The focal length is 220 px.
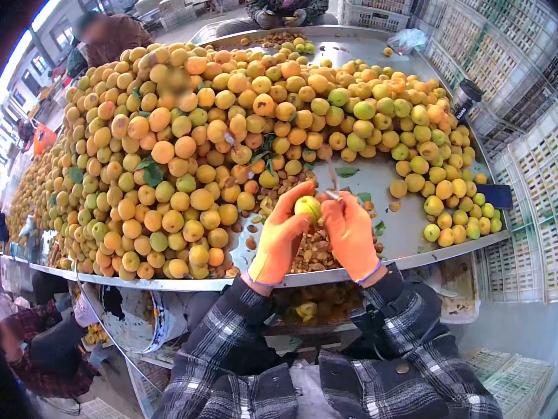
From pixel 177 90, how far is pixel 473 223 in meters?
0.800

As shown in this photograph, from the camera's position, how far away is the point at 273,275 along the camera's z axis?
0.316 metres

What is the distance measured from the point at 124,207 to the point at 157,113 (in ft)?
0.688

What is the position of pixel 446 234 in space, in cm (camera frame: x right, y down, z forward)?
(40.8, 6.1, 40.3)

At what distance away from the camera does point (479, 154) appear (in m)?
0.490

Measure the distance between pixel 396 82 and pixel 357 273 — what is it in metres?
0.462

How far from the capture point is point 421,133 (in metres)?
0.432

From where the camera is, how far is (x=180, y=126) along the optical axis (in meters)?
0.392

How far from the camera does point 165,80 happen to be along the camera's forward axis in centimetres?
38.8

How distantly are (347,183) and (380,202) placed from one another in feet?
0.318

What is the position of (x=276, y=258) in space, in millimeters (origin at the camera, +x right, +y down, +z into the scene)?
(-5, 71, 306)

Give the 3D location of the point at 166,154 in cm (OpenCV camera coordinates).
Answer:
(-23.3, -11.2, 38.6)

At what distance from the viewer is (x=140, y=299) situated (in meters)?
0.737

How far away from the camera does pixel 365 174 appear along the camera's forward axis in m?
0.520

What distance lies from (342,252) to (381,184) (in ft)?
0.981

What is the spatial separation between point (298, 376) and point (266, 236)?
225 mm

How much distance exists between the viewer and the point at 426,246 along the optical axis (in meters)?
0.444

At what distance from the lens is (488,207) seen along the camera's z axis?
1.291 feet
